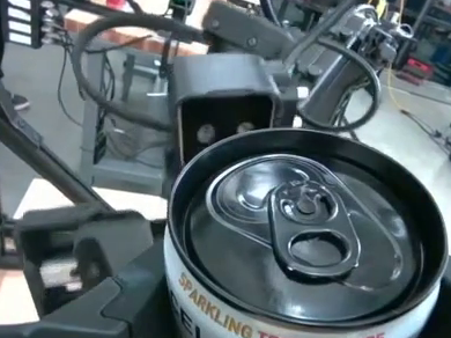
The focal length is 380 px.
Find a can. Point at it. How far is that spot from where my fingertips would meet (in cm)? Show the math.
Where the fingertips would meet: pixel (297, 248), depth ≈ 10.9 cm
Can: pixel (305, 257), depth ≈ 6.8 cm
Forward = object depth - fingertip depth = 6.8 - 10.9 = -4.1 cm
Right of the fingertips ≈ -0.2 cm
Down from the fingertips ≈ -0.5 cm
Total distance = √(forward² + right² + down²) = √((-4.1)² + (-0.2)² + (-0.5)²) = 4.1 cm
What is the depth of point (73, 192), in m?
0.436
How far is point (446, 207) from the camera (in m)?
2.687
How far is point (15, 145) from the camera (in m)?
0.393
